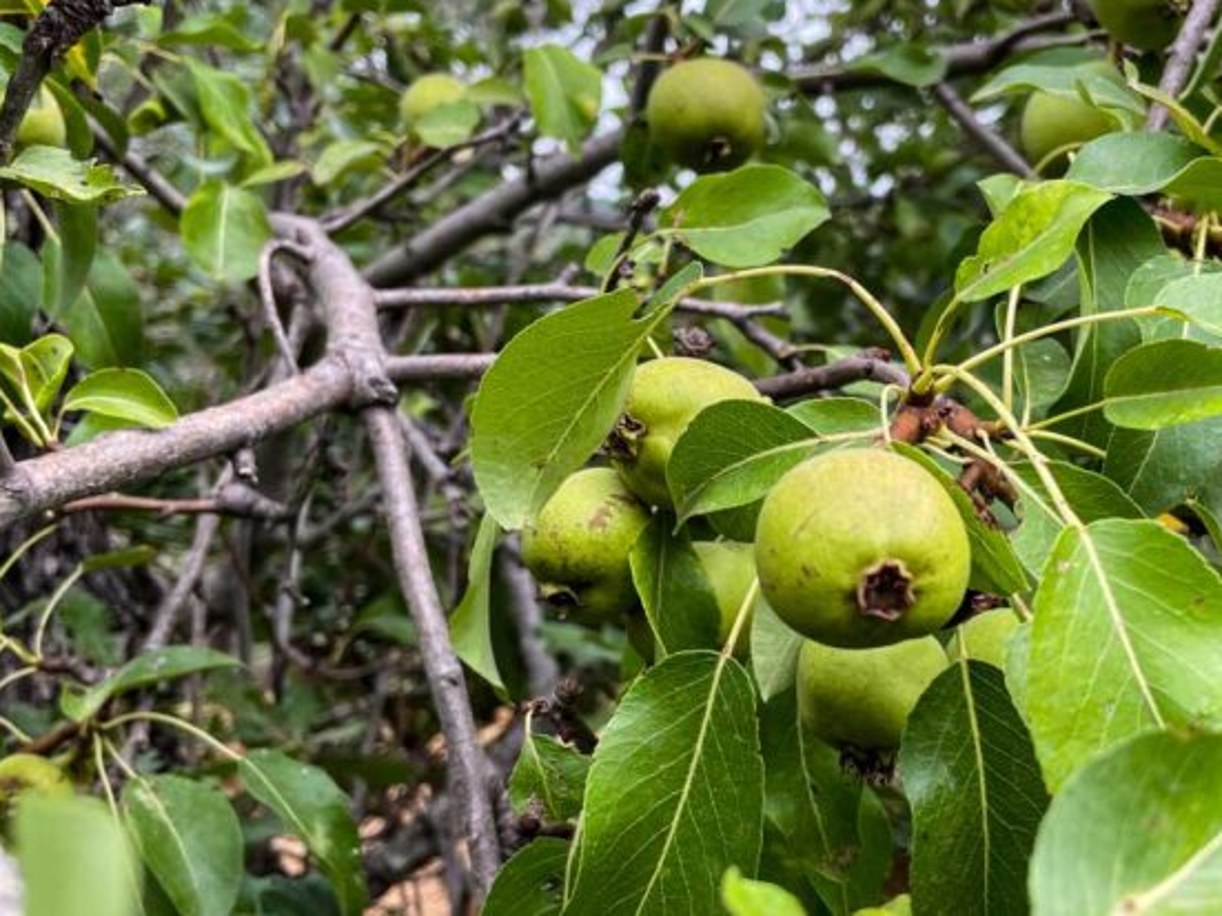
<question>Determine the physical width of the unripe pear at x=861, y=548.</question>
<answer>1.4 inches.</answer>
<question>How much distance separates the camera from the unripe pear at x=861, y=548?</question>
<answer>12.3 inches.</answer>
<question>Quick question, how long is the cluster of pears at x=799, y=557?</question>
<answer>3.0 inches.</answer>
